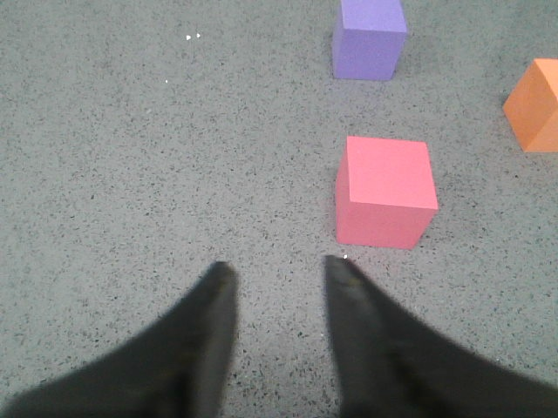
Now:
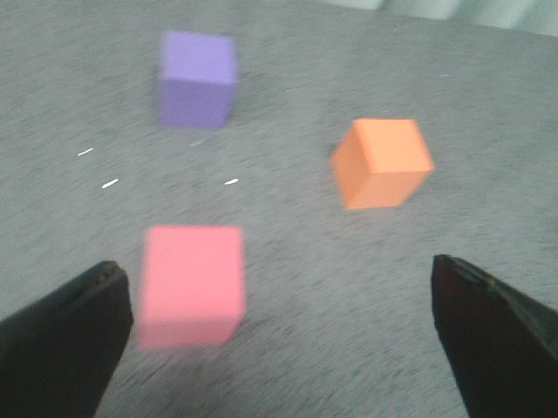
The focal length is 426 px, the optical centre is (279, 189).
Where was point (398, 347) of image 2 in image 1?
out of view
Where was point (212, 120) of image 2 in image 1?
[383, 71]
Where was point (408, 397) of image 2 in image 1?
out of view
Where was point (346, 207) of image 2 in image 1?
[523, 150]
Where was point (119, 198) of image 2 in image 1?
[307, 132]
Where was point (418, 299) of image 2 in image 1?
out of view
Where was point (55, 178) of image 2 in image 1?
[256, 115]
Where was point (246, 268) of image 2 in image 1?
hidden
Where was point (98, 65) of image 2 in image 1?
[281, 33]
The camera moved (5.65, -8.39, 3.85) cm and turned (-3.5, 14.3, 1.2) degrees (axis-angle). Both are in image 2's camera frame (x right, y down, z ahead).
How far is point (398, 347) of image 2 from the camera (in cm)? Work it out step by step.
In image 1: out of view, so can't triangulate
Estimated depth ≈ 34.2 cm
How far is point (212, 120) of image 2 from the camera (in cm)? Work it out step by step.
In image 1: (383, 71)
Lens distortion: small
Without the rotation = (383, 71) rotated by (3.5, -14.3, -1.2) degrees = (273, 45)
Disparity in y = 45 - 120 = -75 px
Pixels from centre = 45 - 189 = -144 px
Depth = (focal length × move down - pixels from centre × move ahead) / disparity = (426 × (-8.39) - (-144) × 3.85) / (-75) = (-3574.14 - (-554.4)) / (-75) = -3019.74 / (-75) = 40.3 cm
